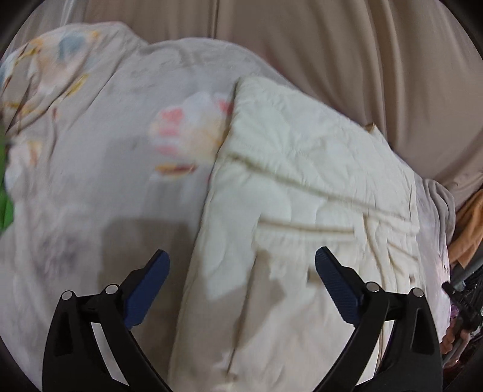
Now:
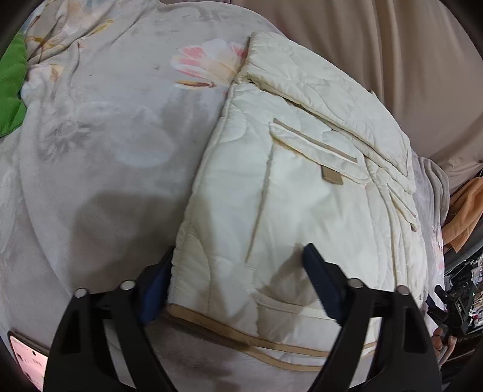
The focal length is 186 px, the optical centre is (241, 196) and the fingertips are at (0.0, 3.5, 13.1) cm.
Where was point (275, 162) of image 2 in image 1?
[255, 289]
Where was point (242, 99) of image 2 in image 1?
[223, 199]
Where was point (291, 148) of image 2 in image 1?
[276, 258]
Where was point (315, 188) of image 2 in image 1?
[299, 296]
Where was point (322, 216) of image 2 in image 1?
[303, 324]
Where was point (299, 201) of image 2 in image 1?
[279, 318]
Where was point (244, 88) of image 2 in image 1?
[227, 175]
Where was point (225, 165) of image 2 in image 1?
[203, 309]
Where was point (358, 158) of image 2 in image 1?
[356, 226]
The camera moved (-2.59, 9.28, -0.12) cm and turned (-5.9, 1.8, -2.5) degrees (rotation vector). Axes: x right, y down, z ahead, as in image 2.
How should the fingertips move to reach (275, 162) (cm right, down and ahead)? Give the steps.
In image 1: (255, 289)
Lens distortion: small
Without the rotation = (255, 289) rotated by (5.9, -1.8, 2.5) degrees = (245, 266)
Parallax in y = 266 - 162 = 104 px
Pixels from centre = 266 - 196 = 70 px
Depth = (focal length * move down - pixels from centre * move ahead) / parallax = (186 * 9.28 - 70 * (-0.12)) / 104 = (1726.08 - (-8.4)) / 104 = 1734.48 / 104 = 16.7 cm
Right of the camera: about 3.2 cm
Down from the camera: about -3.1 cm
From the fingertips = (right, down, depth) - fingertips = (3.2, -3.1, 16.7) - (0.0, 3.5, 13.1) = (3.2, -6.6, 3.6) cm
Would the fingertips close on that exact spot? no
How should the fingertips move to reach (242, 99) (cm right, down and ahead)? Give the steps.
In image 1: (223, 199)
Lens distortion: too large to triangulate
Depth by eye: about 20.0 cm
Right of the camera: about 0.1 cm
Down from the camera: about -11.5 cm
From the fingertips = (right, down, depth) - fingertips = (0.1, -11.5, 20.0) - (0.0, 3.5, 13.1) = (0.1, -15.0, 6.9) cm
Would the fingertips close on that exact spot? no
